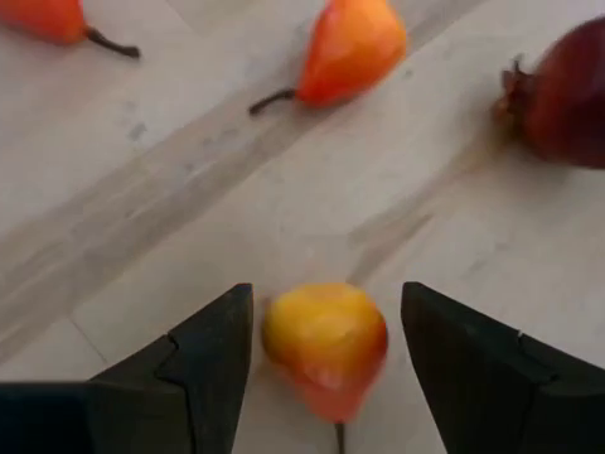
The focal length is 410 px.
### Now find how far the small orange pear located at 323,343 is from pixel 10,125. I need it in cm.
10.5 centimeters

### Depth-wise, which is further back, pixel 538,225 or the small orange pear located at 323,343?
Pixel 538,225

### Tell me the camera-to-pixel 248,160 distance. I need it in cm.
12.7 centimeters

